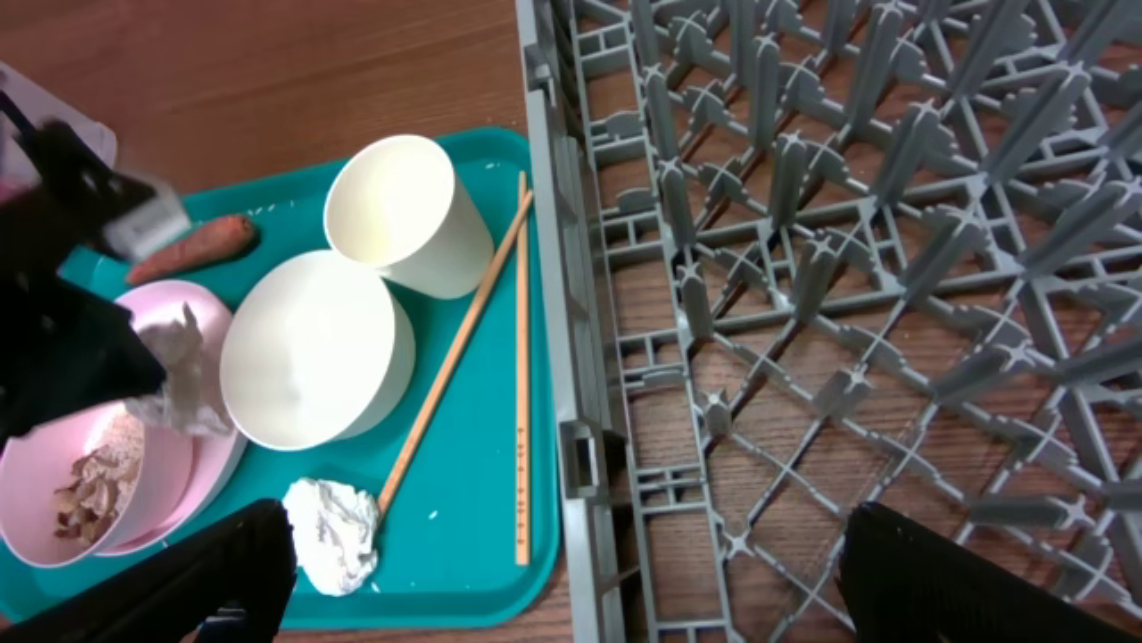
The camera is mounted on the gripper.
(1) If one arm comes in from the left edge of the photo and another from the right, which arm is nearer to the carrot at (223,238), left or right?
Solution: Left
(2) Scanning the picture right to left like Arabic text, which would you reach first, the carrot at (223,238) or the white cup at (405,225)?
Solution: The white cup
